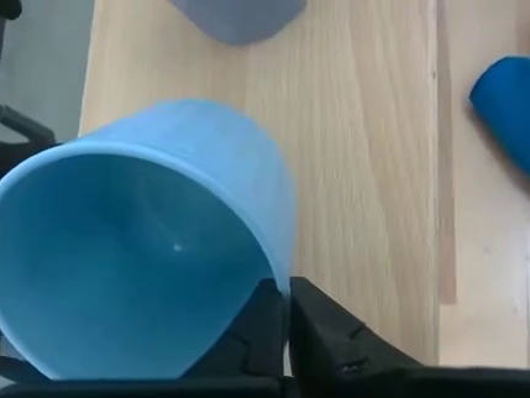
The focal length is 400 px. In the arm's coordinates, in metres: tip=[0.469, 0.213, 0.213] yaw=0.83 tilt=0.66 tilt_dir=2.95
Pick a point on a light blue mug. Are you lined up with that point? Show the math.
Light blue mug: at (124, 235)
Going straight down, the gripper lands at: (324, 296)
Gap right in the image ≈ -0.072 m
Gap up in the image ≈ 0.024 m
Image right, in the arm's axes = (cos(yaw), sin(yaw)) = (cos(0.83), sin(0.83)) = (0.675, 0.738)
Image up, in the arm's axes = (-sin(yaw), cos(yaw)) = (-0.738, 0.675)
Move = gap right · image right + gap up · image up = -0.072 · (0.675, 0.738) + 0.024 · (-0.738, 0.675) = (-0.066, -0.037) m
Goal = tip + move = (0.469, 0.213) + (-0.066, -0.037) = (0.403, 0.176) m
Distance to move = √((-0.066)² + (-0.037)²) = 0.076 m
Lined up (within 0.02 m)? 0.076 ≥ 0.02, so no
